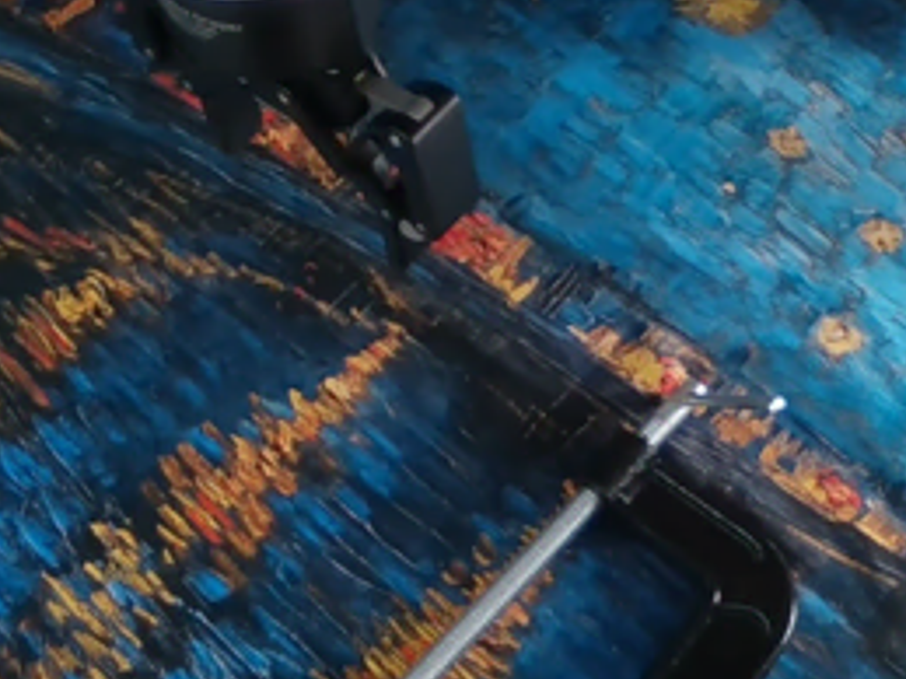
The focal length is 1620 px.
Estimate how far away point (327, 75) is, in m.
0.547
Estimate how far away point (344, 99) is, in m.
0.553
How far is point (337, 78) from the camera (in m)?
0.547
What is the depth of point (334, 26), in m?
0.527
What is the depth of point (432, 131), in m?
0.551
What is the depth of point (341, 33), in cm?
53.1
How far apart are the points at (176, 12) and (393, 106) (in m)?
0.076
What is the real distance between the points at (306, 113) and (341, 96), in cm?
2.0
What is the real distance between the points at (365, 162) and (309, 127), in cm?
2.4
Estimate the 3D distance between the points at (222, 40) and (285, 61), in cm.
2.1
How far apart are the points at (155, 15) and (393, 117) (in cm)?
12.2
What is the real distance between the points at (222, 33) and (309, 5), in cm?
3.0
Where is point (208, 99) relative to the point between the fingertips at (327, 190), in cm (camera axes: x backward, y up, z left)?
2.1, 3.3, 4.2
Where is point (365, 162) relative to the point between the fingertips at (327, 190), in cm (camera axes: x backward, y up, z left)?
7.1, 0.3, -2.7
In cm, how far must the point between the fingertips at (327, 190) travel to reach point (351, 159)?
7.8
